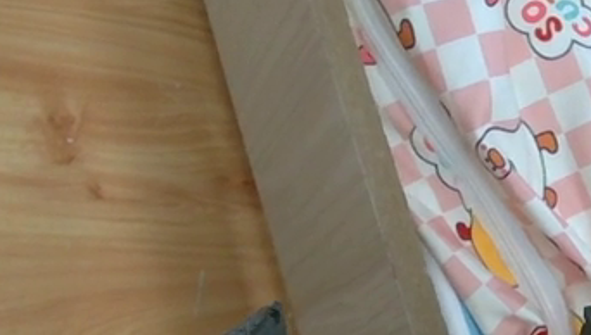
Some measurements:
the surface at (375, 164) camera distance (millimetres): 245
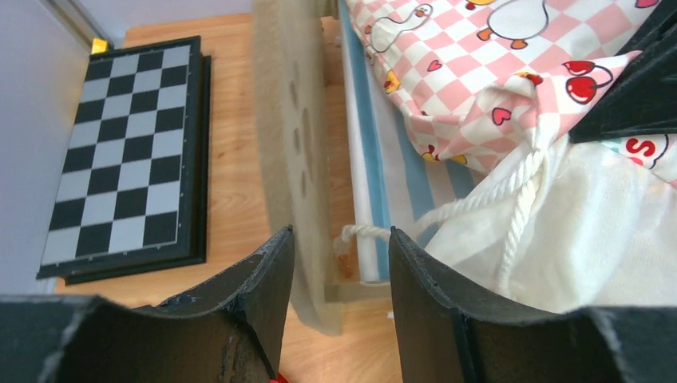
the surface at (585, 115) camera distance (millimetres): 145
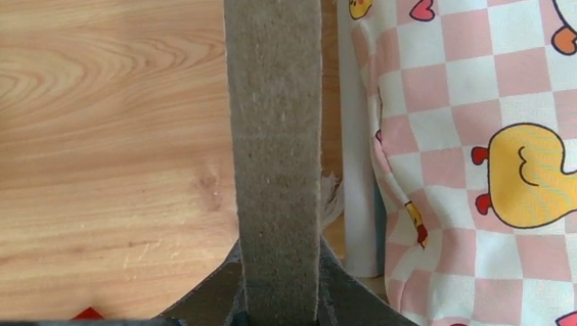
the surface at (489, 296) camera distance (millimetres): 211
